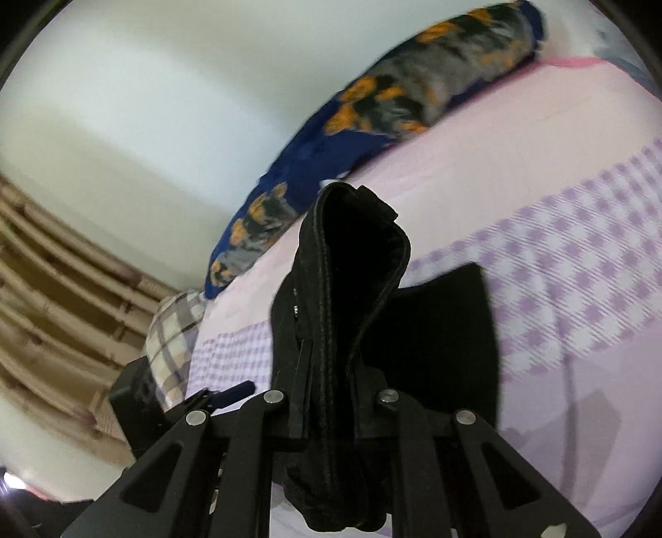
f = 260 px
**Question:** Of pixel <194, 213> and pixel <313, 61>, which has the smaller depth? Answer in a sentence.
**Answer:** Of pixel <194, 213> and pixel <313, 61>, nearest the camera position is pixel <313, 61>.

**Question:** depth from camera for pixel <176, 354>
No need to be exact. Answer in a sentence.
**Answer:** Seen from the camera, pixel <176, 354> lies at a depth of 75 centimetres.

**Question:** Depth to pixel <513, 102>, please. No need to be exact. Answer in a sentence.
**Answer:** Pixel <513, 102> has a depth from the camera of 21 centimetres.

